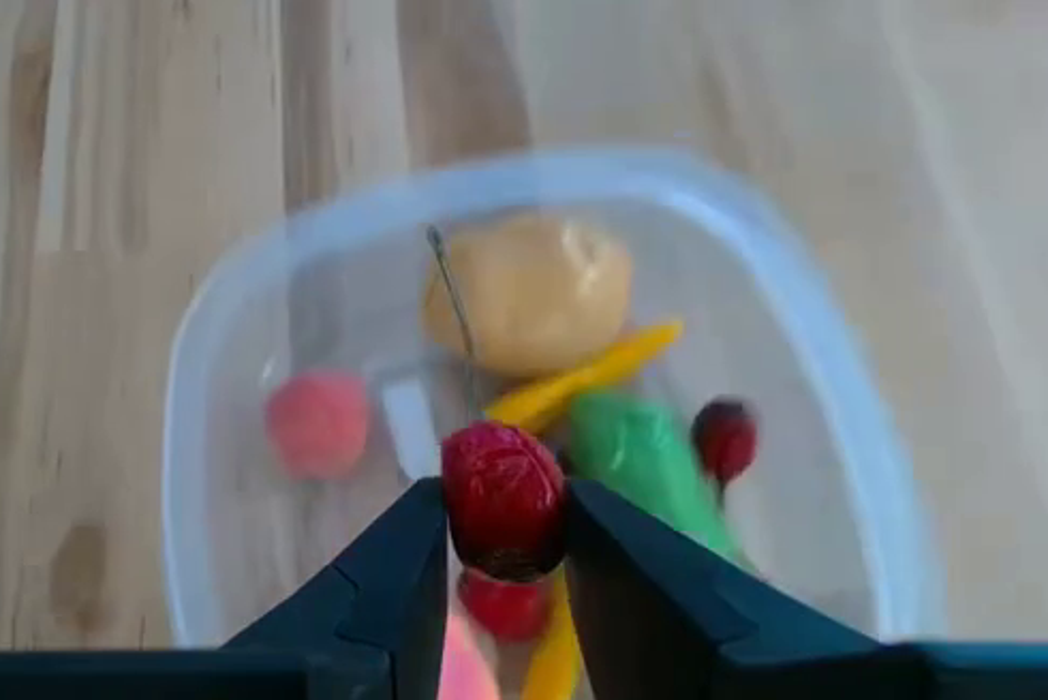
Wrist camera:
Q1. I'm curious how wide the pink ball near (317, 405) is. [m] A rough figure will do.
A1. 0.03

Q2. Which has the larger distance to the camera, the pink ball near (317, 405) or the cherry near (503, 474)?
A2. pink ball

